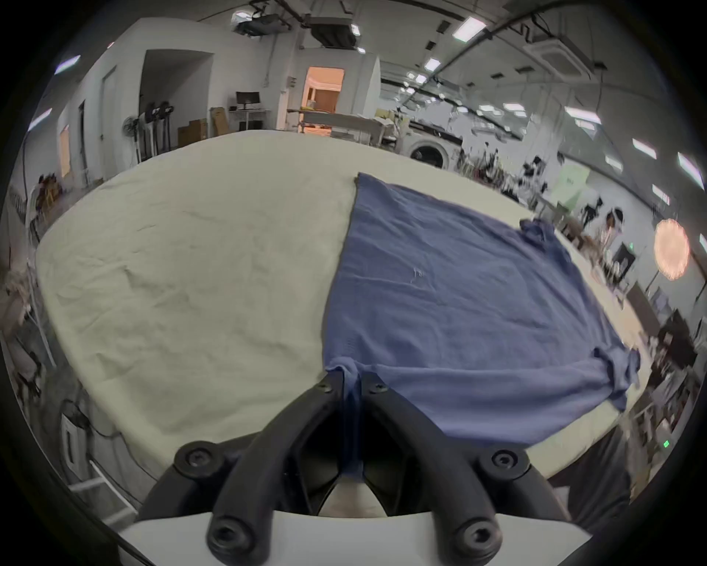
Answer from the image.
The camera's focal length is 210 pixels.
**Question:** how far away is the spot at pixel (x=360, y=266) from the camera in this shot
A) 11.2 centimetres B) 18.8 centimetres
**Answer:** B

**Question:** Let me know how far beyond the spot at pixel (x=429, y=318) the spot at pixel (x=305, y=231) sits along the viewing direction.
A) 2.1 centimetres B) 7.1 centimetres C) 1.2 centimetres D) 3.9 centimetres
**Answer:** D

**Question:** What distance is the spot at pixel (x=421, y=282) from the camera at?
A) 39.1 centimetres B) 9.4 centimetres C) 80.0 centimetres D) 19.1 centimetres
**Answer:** D

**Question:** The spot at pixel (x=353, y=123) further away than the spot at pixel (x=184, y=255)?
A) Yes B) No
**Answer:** A

